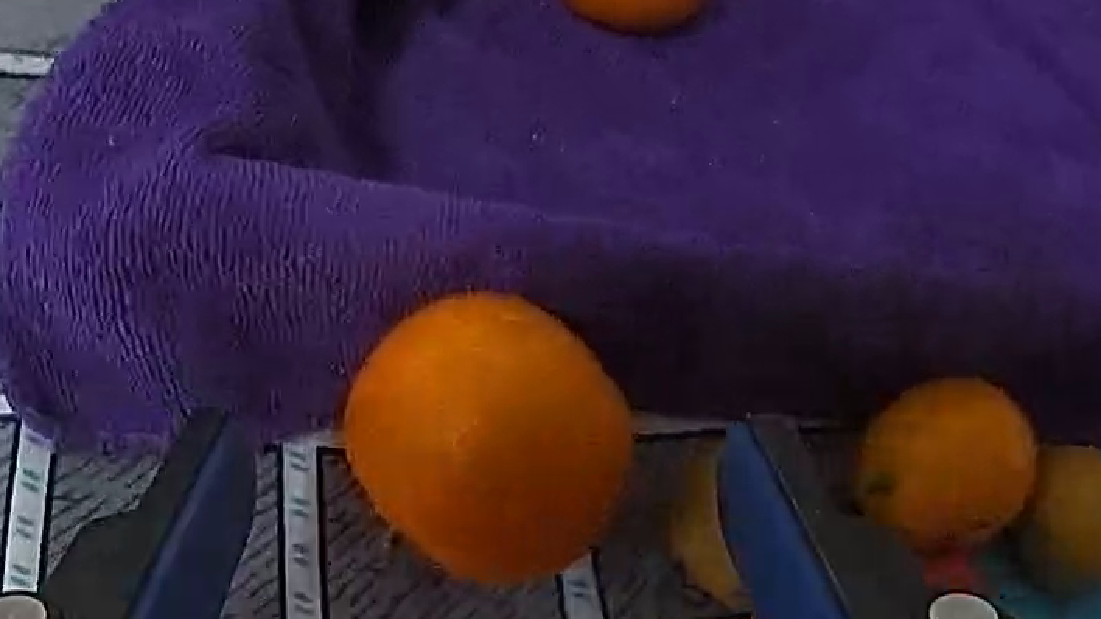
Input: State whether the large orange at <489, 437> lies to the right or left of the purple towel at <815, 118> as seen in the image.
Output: left
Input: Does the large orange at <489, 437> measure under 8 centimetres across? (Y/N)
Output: Y
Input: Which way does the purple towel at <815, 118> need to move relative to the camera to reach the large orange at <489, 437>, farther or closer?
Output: closer
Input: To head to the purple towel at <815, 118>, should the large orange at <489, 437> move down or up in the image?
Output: up
